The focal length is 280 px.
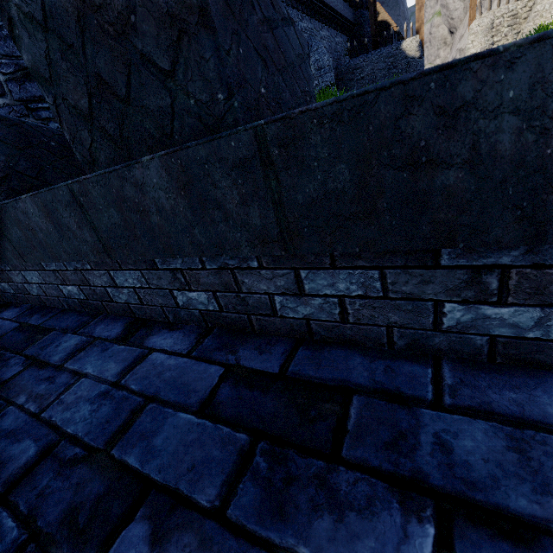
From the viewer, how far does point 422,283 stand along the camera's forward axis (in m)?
1.06

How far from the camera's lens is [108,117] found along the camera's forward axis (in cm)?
161

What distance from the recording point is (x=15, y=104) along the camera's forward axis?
4.35m

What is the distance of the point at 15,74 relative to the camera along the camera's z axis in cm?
435

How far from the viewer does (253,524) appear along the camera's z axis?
0.84 meters

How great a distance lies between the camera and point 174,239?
1507 millimetres

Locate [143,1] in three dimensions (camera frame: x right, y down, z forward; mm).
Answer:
(-573, -1190, 1195)

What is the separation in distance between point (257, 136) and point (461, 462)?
4.16 feet

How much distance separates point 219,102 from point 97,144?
0.99 m

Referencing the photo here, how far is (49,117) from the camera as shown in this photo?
4.75 meters

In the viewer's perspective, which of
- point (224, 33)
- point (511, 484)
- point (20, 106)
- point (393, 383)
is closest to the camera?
point (511, 484)

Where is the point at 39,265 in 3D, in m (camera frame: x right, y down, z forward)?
(-2.12, -0.10, 2.47)

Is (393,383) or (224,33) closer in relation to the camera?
(393,383)

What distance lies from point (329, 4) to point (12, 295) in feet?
108

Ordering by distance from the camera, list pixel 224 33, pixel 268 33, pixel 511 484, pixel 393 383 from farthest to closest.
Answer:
pixel 268 33
pixel 224 33
pixel 393 383
pixel 511 484

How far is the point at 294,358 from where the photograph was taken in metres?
1.38

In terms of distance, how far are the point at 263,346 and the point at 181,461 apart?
64 cm

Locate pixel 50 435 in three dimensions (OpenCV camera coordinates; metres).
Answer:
(-1.11, 0.78, 1.36)

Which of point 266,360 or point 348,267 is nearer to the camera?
point 348,267

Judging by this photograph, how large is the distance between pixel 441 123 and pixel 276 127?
0.51m

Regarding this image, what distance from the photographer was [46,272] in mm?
2488

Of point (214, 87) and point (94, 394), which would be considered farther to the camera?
point (94, 394)

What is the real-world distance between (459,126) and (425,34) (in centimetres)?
8935
